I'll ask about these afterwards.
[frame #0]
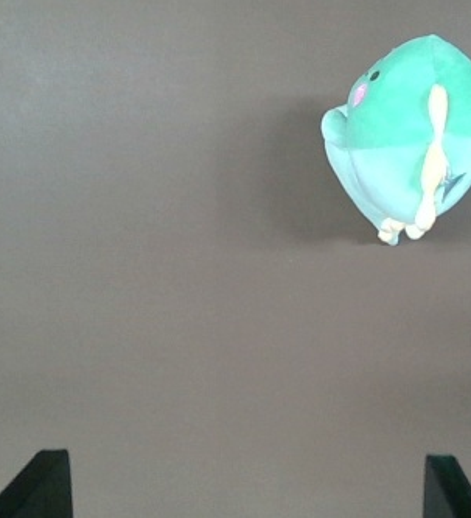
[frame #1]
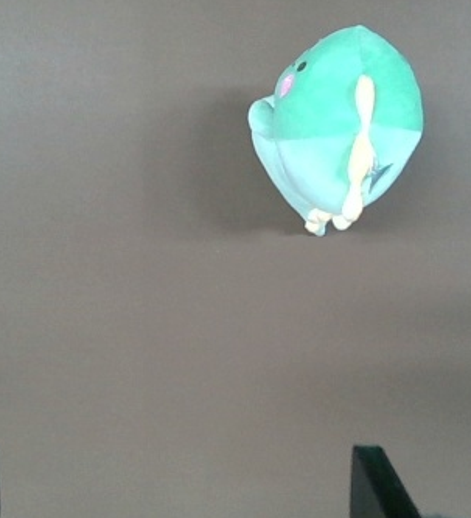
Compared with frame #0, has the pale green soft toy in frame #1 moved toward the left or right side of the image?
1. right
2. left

2

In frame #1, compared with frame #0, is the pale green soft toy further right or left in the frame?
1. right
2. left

2

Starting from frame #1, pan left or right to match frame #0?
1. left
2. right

1

